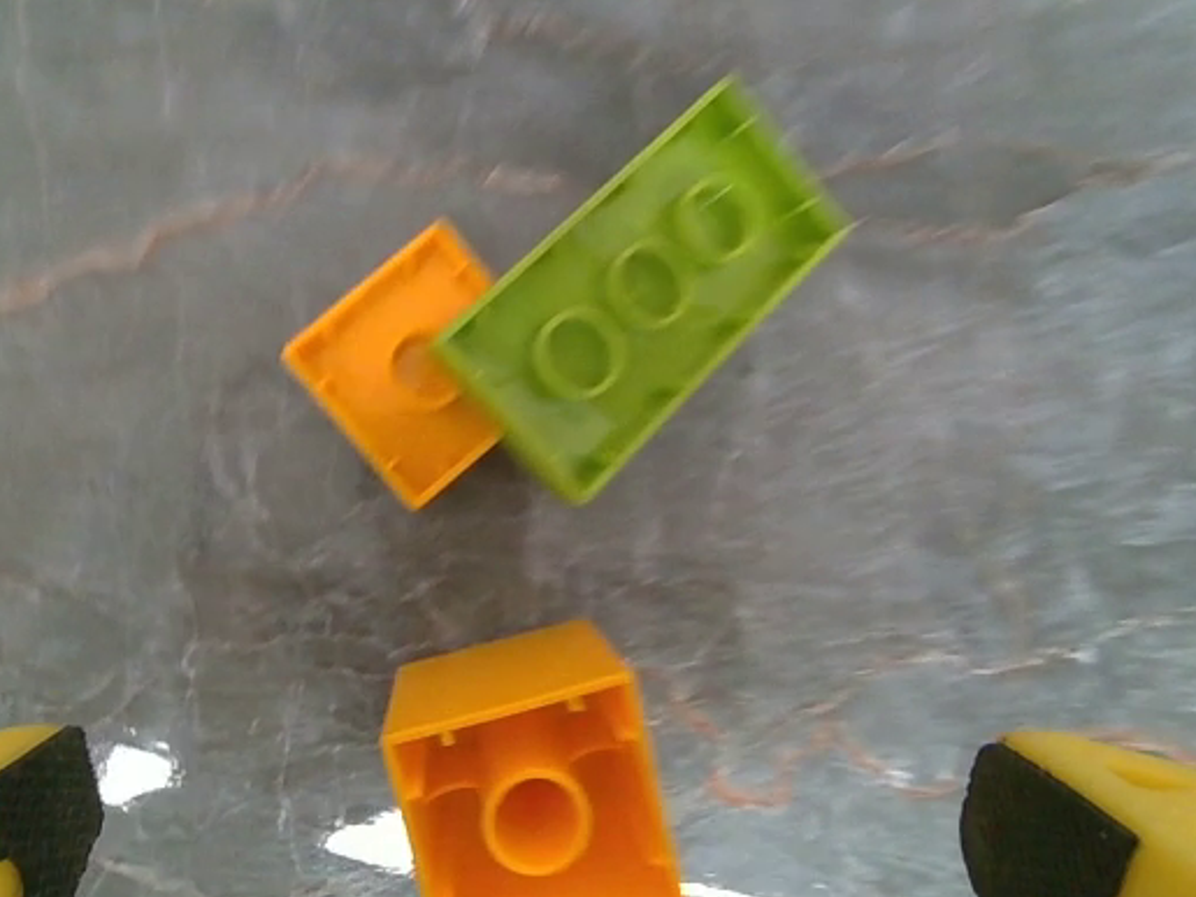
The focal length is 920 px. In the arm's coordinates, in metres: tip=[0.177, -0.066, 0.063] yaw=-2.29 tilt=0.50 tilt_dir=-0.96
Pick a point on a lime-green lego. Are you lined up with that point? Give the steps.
Lime-green lego: pixel (607, 328)
Going straight down, the gripper lands at: (511, 714)
Gap right in the image ≈ 0.015 m
Gap up in the image ≈ 0.051 m
Image right, in the arm's axes = (cos(yaw), sin(yaw)) = (cos(-2.29), sin(-2.29)) = (-0.659, -0.752)
Image up, in the arm's axes = (-sin(yaw), cos(yaw)) = (0.752, -0.659)
Move = gap right × image right + gap up × image up = 0.015 × (-0.659, -0.752) + 0.051 × (0.752, -0.659) = (0.028, -0.045) m
Target = tip + move = (0.177, -0.066) + (0.028, -0.045) = (0.205, -0.111) m
Distance to move = √(0.028² + (-0.045)²) = 0.053 m
Lined up (within 0.02 m)? 0.053 ≥ 0.02, so no
